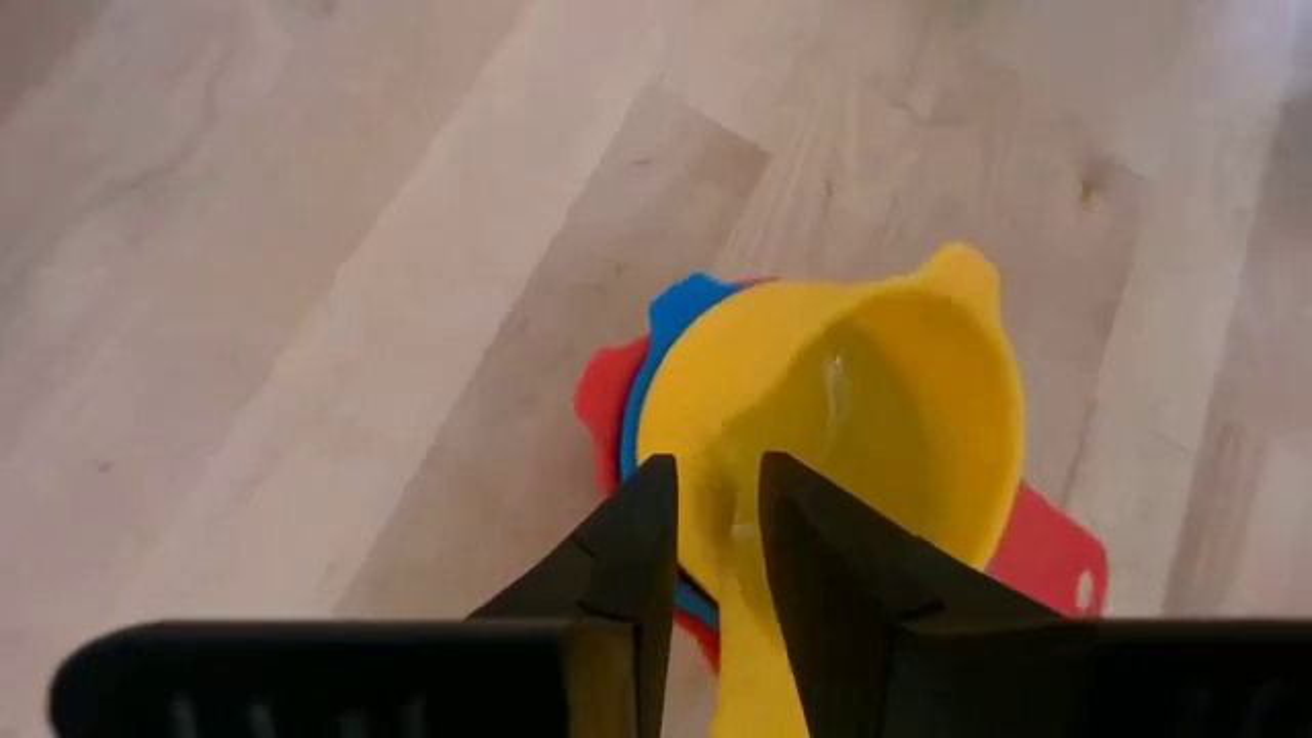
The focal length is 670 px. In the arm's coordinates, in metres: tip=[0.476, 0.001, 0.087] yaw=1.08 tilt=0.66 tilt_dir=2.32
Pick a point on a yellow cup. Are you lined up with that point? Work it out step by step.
Yellow cup: pixel (872, 441)
Spot straight below the gripper: (692, 500)
Offset right in the picture ≈ 0.047 m
Offset up in the picture ≈ 0.015 m
Picture right, in the arm's axes = (cos(yaw), sin(yaw)) = (cos(1.08), sin(1.08)) = (0.471, 0.882)
Picture up, in the arm's axes = (-sin(yaw), cos(yaw)) = (-0.882, 0.471)
Move = offset right · picture right + offset up · picture up = 0.047 · (0.471, 0.882) + 0.015 · (-0.882, 0.471) = (0.009, 0.049) m
New position = tip + move = (0.476, 0.001) + (0.009, 0.049) = (0.485, 0.050) m
Length of the move = √(0.009² + 0.049²) = 0.050 m
Lined up (within 0.02 m)? 0.050 ≥ 0.02, so no
